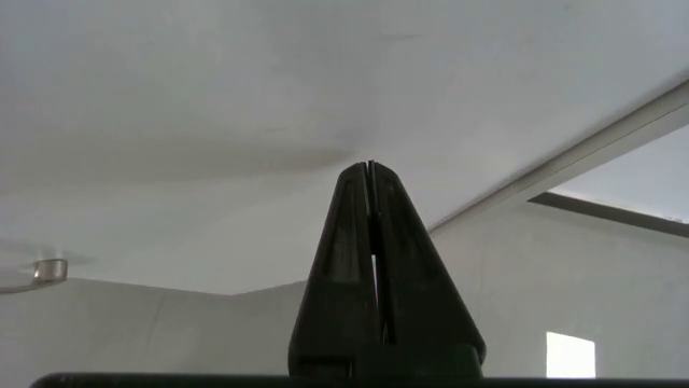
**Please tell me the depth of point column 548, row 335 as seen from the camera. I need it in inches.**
around 34.2 in

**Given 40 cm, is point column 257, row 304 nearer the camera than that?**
no

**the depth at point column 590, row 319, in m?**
around 0.884 m

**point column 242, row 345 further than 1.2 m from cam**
no

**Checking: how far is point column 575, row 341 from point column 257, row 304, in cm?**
around 79.7 cm

